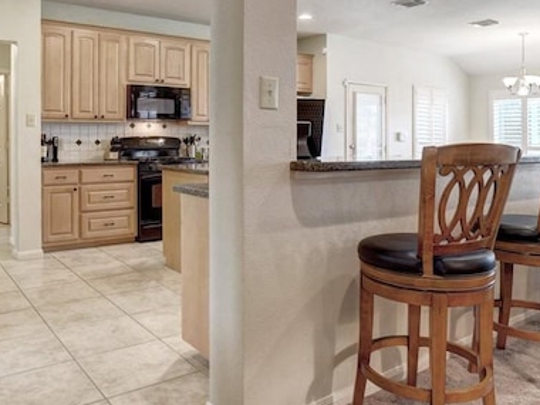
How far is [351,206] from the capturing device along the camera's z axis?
209 cm

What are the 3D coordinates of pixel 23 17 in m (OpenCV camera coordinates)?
(-2.29, -1.71, 4.94)

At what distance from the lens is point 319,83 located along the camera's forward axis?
292 inches

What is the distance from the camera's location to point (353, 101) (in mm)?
7624

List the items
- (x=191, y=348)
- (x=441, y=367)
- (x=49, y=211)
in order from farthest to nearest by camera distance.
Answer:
(x=49, y=211) → (x=191, y=348) → (x=441, y=367)

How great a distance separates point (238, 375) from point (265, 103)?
0.96m

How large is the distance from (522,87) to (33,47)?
5876 millimetres

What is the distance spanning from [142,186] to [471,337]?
4.15 metres

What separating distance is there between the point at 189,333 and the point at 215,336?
68cm

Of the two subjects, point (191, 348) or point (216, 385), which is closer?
point (216, 385)

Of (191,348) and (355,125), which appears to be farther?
(355,125)

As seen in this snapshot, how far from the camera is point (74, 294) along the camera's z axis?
3.82 m

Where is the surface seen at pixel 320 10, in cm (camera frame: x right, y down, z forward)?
(59, -222, 613)

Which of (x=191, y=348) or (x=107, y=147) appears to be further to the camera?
(x=107, y=147)

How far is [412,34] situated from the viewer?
734cm

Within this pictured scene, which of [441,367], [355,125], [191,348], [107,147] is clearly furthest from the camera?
[355,125]

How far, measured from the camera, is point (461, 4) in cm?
587

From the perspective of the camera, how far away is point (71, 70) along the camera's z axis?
18.4 feet

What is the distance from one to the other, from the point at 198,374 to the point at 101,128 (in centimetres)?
452

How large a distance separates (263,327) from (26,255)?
3.93 metres

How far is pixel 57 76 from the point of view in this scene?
5.52 m

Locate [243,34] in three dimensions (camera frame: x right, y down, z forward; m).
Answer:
(-0.09, -0.56, 1.77)

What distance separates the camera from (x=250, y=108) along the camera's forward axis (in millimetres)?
1782
